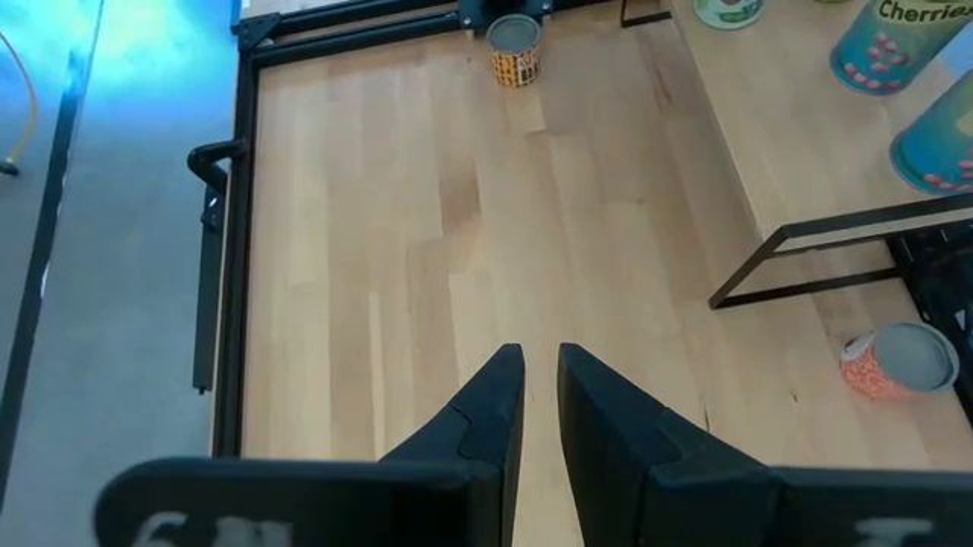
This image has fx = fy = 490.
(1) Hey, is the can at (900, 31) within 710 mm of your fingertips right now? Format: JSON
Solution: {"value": true}
